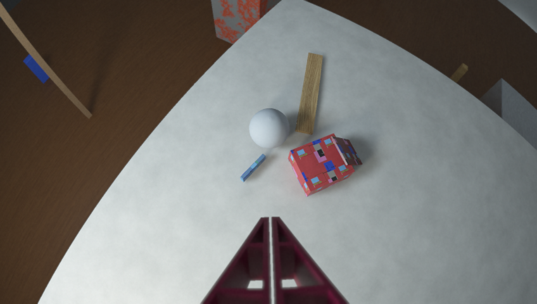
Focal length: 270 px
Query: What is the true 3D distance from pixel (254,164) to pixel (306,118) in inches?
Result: 5.8
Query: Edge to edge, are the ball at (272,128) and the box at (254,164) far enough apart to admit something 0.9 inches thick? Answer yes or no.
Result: no
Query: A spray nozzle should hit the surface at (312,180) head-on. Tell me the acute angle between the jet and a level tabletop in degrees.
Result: 90
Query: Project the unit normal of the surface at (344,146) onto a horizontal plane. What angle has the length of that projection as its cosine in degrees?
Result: 44
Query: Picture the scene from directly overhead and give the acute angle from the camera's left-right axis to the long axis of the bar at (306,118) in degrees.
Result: 79
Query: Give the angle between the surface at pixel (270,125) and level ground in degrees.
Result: 20
